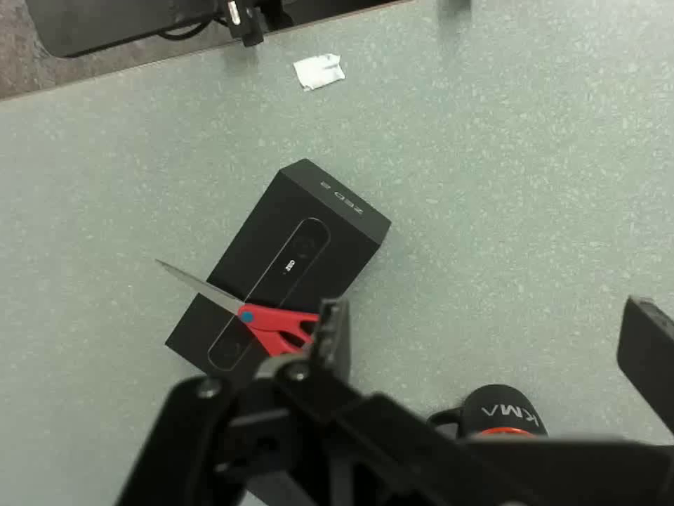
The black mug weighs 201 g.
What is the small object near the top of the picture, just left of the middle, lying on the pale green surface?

It is a small crumpled white scrap that looks like paper or tissue.

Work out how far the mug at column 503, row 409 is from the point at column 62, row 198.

About 18.9 in

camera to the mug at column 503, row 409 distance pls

About 17.8 in

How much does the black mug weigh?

201 g

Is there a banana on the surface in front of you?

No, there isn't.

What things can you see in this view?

I can see a black box, red-handled scissors, a black mug, a crumpled white scrap, and parts of my dark gripper.

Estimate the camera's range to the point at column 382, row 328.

About 20.4 in

